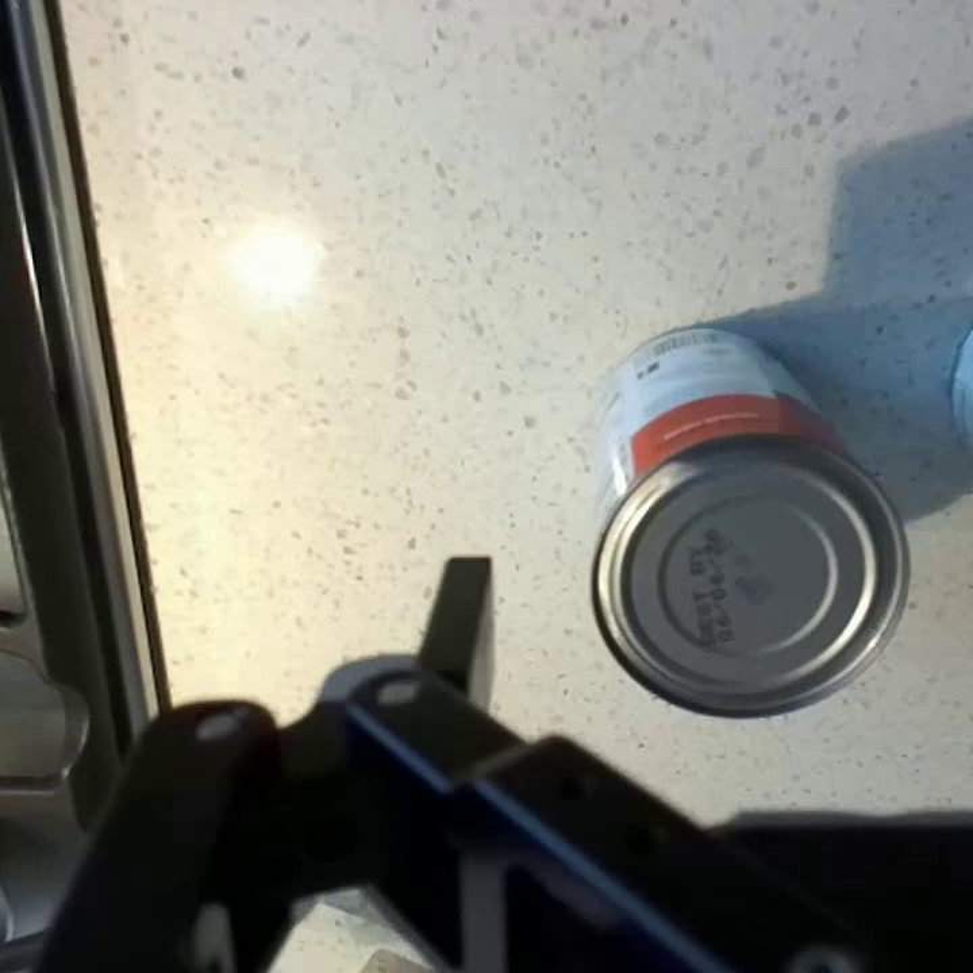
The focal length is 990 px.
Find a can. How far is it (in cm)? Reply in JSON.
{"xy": [752, 565], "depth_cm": 23.3}
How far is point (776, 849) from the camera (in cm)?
9.2
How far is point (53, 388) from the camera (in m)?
0.306
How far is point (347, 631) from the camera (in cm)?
36.6
